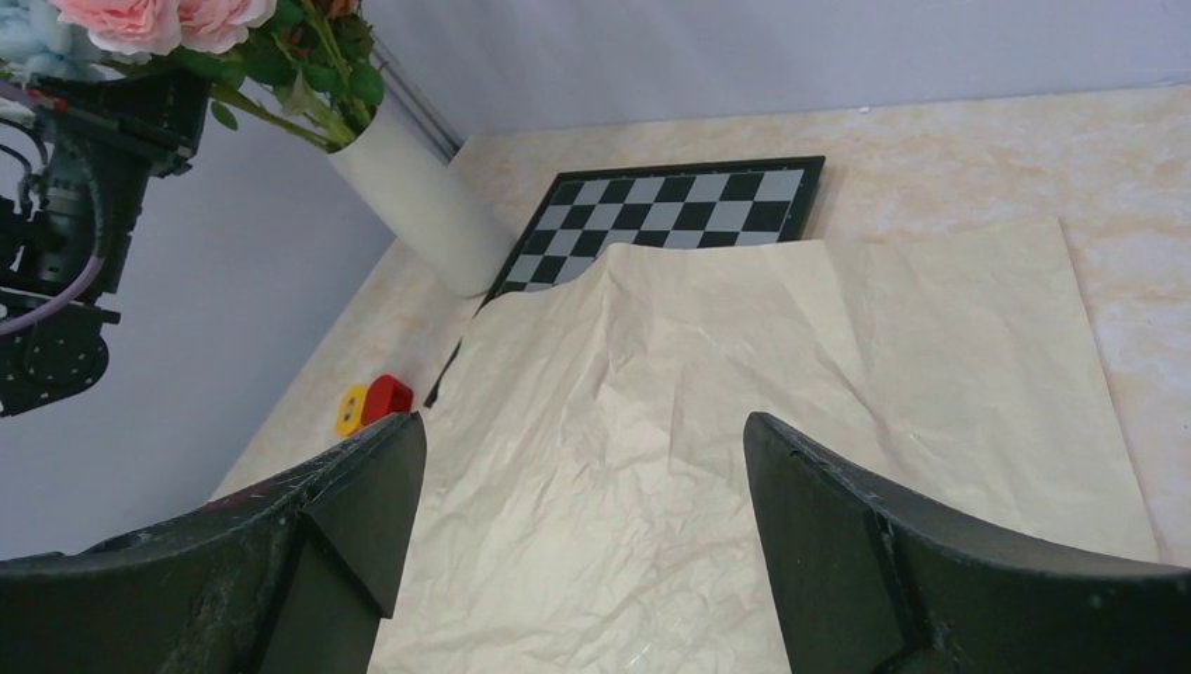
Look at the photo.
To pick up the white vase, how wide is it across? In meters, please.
approx. 0.086 m
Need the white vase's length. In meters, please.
approx. 0.197 m
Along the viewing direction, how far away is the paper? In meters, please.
approx. 0.417 m
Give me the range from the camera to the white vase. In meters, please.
approx. 0.600 m
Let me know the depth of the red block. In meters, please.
approx. 0.633 m
